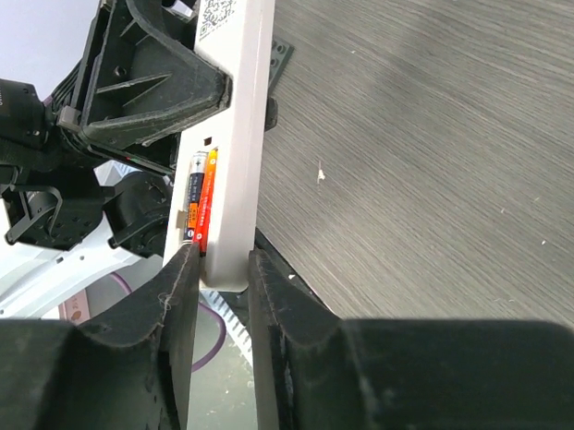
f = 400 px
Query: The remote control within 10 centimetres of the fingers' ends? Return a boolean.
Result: True
